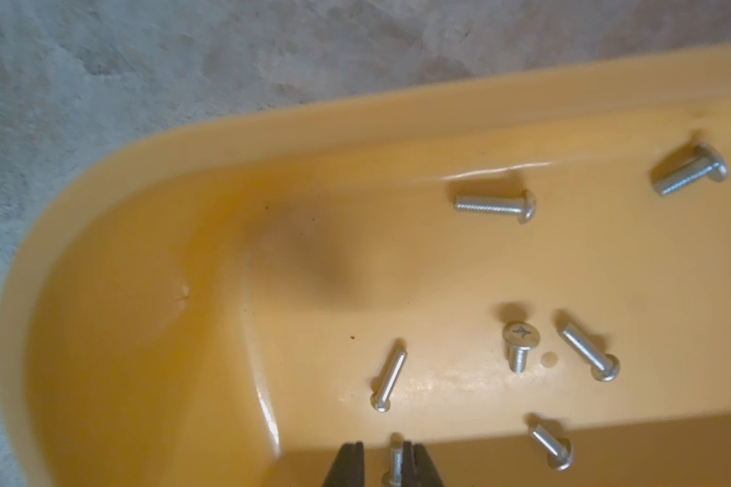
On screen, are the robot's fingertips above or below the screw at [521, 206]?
Below.

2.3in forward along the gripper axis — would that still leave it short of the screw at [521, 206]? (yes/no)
No.

